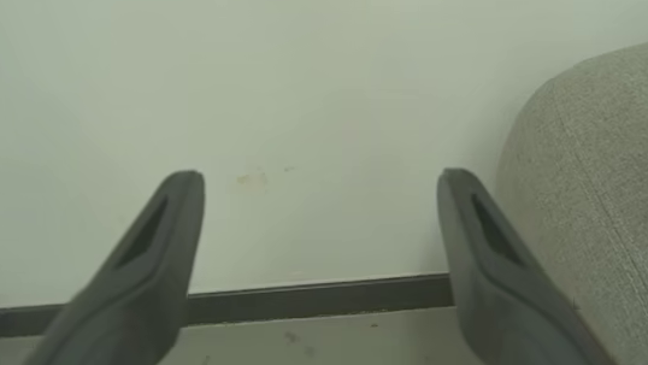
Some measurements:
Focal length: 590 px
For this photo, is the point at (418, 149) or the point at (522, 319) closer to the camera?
point at (522, 319)
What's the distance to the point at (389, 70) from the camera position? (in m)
0.513
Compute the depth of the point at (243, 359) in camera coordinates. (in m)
0.676
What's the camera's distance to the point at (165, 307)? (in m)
0.090
